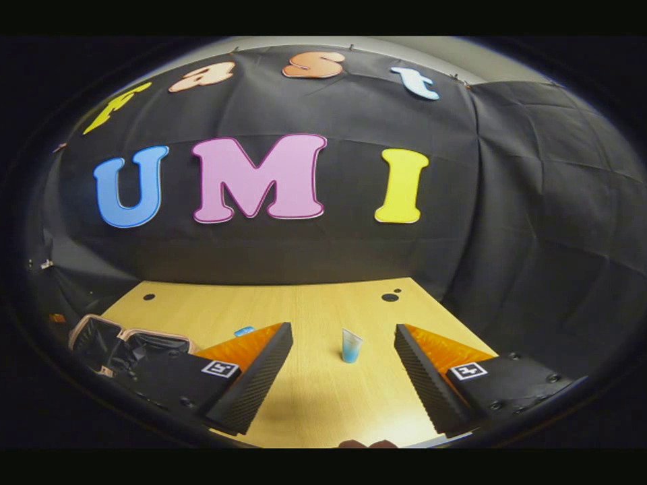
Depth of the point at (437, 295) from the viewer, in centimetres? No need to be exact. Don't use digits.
eighty-three centimetres
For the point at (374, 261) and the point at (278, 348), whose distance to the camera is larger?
the point at (374, 261)
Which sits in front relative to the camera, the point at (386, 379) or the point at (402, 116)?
the point at (386, 379)
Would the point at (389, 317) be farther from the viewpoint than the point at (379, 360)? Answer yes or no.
yes
